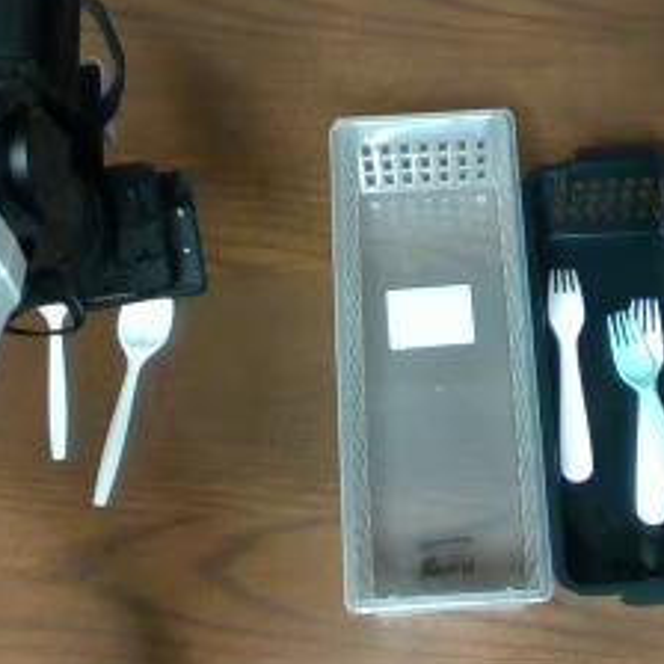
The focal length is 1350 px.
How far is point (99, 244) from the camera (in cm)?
65.2
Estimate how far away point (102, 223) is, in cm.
65.2
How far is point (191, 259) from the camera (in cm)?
69.7
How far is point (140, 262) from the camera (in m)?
0.68
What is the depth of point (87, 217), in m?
0.63
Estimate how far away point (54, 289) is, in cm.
66.3
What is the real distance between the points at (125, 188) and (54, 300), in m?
0.07
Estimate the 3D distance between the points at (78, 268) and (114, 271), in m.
0.03
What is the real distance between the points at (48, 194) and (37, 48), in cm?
8.5
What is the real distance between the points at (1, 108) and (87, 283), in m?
0.18
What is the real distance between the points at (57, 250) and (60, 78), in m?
0.08
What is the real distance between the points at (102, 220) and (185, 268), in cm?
5.8
